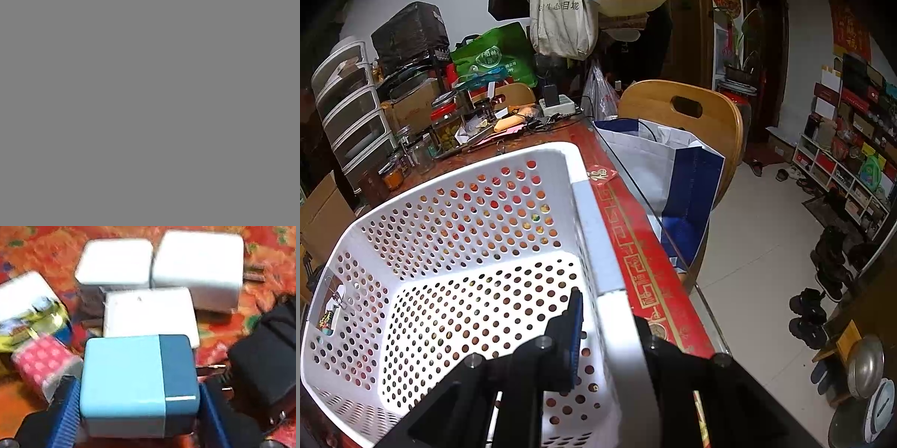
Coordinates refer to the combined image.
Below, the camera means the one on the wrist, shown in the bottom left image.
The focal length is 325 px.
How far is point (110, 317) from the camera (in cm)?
17.7
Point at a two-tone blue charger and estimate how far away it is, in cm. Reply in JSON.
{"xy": [138, 386], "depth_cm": 11.7}
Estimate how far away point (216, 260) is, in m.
0.198
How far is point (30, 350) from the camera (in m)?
0.157
